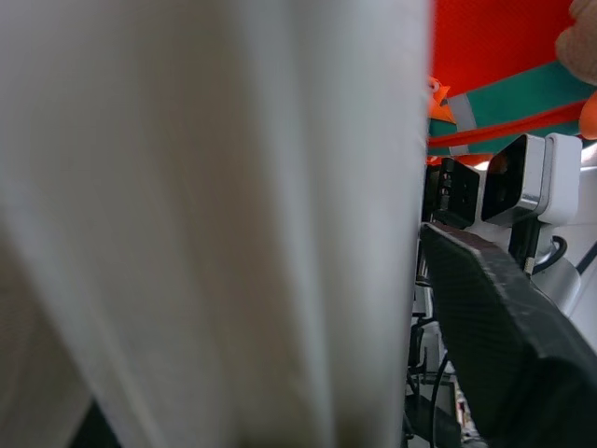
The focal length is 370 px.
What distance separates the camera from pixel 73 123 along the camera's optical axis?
0.078 metres

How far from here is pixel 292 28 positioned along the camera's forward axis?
7.8 centimetres

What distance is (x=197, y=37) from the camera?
0.074 metres

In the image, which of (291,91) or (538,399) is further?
(291,91)

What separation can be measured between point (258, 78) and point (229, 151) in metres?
0.017

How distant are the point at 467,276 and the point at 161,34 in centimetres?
7.9

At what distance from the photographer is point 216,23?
74 millimetres

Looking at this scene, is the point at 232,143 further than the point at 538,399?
Yes

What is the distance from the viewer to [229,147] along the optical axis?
0.079m

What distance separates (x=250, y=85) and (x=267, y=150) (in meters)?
0.014

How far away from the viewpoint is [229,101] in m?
0.077

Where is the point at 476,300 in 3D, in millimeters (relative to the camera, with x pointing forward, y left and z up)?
(69, -33, -14)

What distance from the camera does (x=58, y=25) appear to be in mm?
75

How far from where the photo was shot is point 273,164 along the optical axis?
8.0 cm

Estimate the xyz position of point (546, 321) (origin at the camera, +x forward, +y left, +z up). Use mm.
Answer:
(60, -41, -16)

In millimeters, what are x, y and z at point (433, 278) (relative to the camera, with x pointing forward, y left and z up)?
(83, -30, -12)

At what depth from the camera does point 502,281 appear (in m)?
0.066

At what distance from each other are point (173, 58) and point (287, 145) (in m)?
0.029
